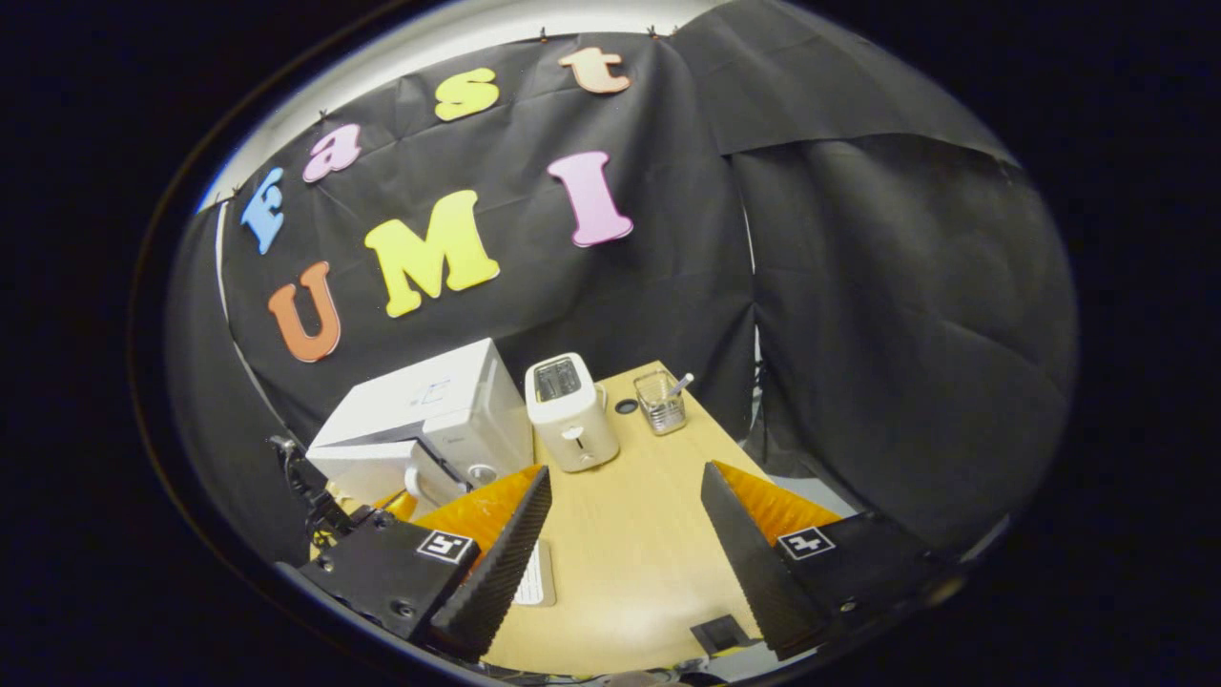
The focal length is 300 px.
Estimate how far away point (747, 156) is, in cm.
65.4
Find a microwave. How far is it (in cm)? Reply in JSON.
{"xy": [434, 405], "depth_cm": 40.6}
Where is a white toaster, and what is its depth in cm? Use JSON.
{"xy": [568, 410], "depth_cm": 47.7}
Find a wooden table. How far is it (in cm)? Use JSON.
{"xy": [639, 572], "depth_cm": 31.8}
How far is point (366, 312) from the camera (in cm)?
67.9
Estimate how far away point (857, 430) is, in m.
0.693
